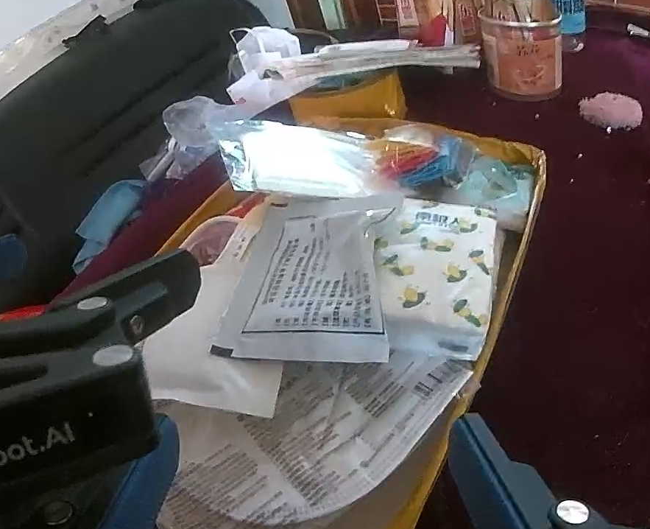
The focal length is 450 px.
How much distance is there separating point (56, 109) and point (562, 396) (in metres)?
1.210

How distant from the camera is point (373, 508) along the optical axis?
13.8 cm

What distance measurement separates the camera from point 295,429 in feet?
0.521

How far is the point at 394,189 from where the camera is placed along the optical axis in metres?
0.228

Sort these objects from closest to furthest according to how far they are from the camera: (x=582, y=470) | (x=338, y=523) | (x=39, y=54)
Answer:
(x=338, y=523)
(x=582, y=470)
(x=39, y=54)

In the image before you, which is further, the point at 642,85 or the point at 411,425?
the point at 642,85

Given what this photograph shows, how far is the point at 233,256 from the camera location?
21.3 cm

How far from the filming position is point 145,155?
1.085 meters

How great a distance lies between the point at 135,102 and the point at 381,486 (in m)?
1.192

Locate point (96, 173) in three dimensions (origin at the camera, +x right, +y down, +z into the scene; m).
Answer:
(-0.566, -0.235, 1.010)

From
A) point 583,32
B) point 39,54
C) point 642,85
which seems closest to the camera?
point 642,85

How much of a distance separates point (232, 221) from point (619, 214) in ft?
0.826

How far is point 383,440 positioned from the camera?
0.494 feet

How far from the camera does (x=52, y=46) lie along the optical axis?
41.87 inches

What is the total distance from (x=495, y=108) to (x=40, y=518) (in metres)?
0.434

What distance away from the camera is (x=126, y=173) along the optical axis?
1053 mm

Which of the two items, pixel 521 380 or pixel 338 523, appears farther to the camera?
pixel 521 380

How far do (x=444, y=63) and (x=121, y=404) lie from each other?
0.403 metres

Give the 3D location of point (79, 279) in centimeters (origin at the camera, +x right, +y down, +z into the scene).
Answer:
(-21.5, 1.0, 35.7)

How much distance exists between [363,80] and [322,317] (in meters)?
0.280

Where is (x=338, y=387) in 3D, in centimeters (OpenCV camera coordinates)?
(0.6, 4.7, 17.1)

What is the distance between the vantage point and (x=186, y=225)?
269 mm

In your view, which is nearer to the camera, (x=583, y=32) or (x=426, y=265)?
(x=426, y=265)
